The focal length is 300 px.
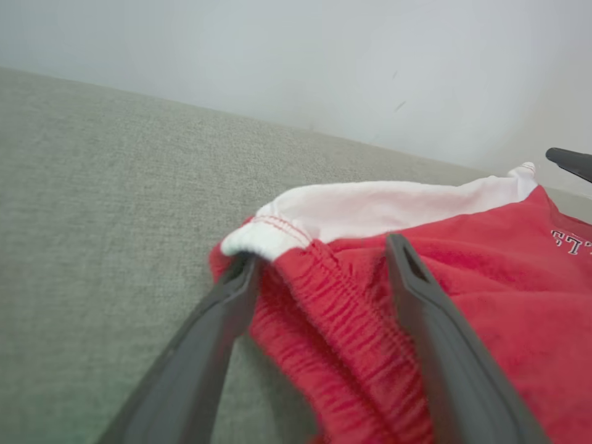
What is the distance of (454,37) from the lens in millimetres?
370

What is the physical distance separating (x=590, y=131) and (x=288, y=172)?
2.462 ft

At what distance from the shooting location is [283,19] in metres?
0.317

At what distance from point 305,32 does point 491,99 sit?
0.333 metres

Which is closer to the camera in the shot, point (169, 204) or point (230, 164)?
point (169, 204)

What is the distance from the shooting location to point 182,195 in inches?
4.24

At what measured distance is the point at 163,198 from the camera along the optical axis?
4.08 inches

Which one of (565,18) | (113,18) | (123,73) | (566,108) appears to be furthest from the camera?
(566,108)

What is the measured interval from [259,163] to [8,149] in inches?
3.31

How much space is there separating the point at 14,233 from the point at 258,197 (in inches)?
2.81

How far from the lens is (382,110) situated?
432mm

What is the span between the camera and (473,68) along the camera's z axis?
1.348 feet

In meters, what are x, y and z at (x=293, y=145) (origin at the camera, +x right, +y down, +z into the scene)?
(-0.001, -0.041, 0.161)

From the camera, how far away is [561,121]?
0.527 metres

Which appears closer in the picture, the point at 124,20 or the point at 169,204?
the point at 169,204

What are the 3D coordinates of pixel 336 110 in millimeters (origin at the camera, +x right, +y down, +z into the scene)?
(56, -156, 414)

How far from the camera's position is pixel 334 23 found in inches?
13.00

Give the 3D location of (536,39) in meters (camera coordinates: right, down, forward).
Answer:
(0.350, -0.267, 0.396)

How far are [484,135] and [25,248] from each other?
0.611 m

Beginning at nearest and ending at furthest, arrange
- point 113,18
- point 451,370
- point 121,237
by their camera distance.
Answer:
1. point 451,370
2. point 121,237
3. point 113,18

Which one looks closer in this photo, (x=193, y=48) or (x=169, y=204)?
(x=169, y=204)

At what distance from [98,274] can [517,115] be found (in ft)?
2.098

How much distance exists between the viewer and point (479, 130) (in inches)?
19.65
